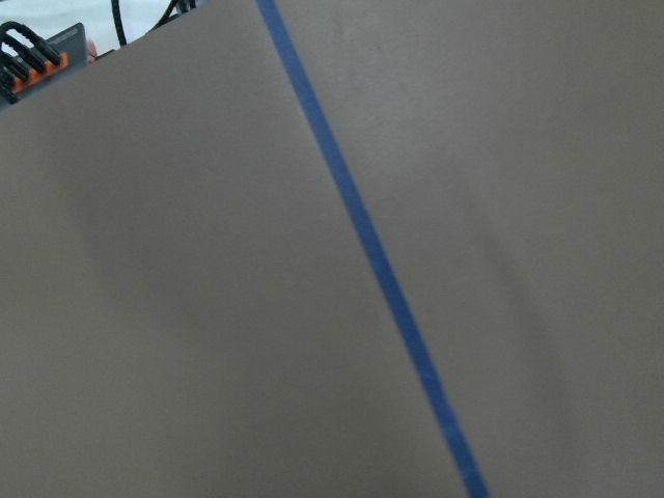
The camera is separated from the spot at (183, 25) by 29.6 centimeters.
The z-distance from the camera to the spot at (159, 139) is 29.0 centimeters.
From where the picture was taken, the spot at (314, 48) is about 28.3 centimeters away.
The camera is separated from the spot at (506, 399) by 24.7 centimeters.
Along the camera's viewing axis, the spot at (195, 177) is 28.4 centimeters out.
